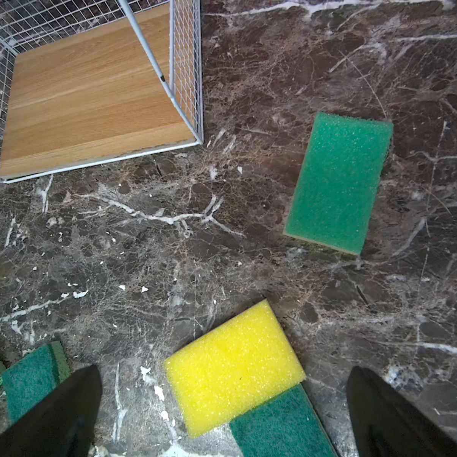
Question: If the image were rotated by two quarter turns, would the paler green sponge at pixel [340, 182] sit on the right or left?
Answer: Left.

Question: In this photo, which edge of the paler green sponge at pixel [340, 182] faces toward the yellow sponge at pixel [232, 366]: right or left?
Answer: Left.

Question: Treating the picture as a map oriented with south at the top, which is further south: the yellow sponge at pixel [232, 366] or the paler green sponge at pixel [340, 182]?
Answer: The paler green sponge.

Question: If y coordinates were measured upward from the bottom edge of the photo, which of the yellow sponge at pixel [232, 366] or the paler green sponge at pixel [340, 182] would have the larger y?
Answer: The paler green sponge.

